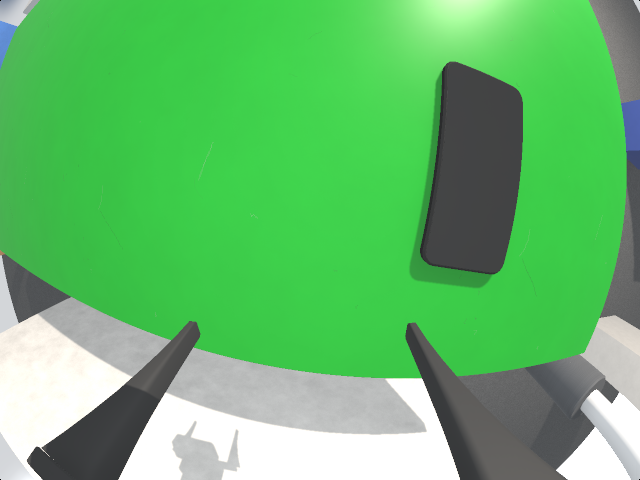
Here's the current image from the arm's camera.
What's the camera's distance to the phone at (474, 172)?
13.6cm

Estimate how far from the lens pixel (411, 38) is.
12.8cm

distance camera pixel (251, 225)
16.0cm

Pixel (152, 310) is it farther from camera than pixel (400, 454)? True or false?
false

